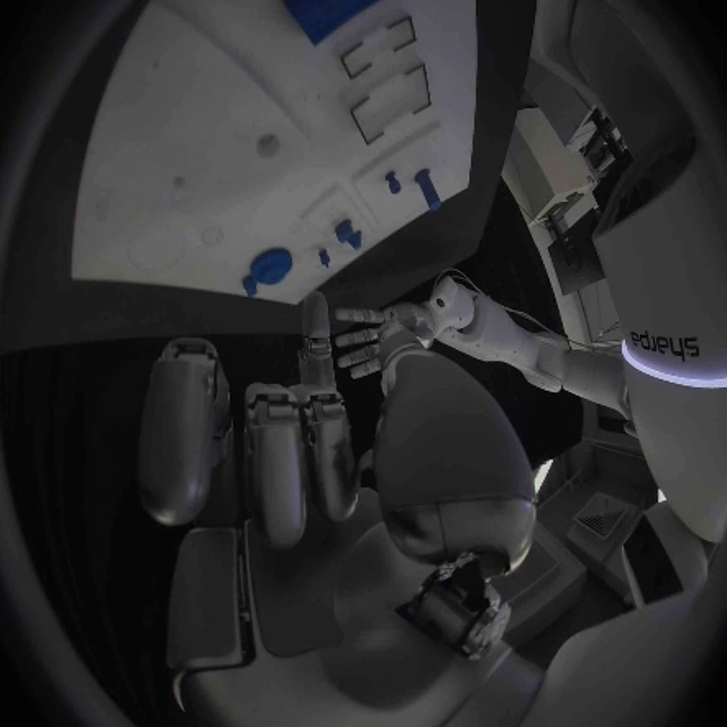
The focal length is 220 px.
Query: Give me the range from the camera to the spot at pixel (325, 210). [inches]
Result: 9 in.
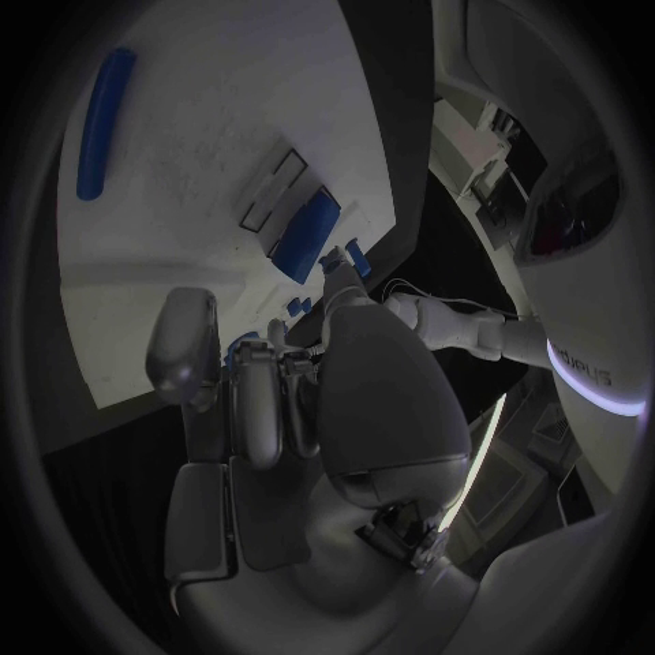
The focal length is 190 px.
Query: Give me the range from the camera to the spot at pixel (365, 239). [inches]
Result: 11 in.
